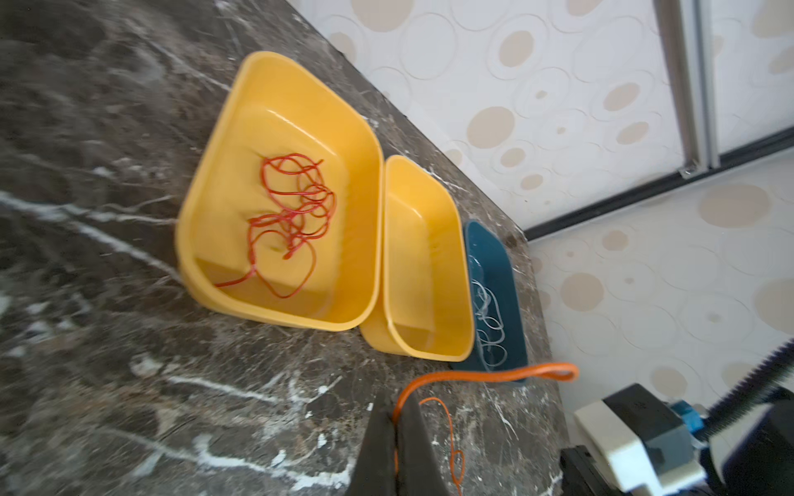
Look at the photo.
between the blue tray at column 489, row 264 and the yellow tray at column 282, row 114 which is further from camera blue tray
Could you tell me whether the yellow tray at column 282, row 114 would fit into a gap 41 centimeters wide? Return a boolean. true
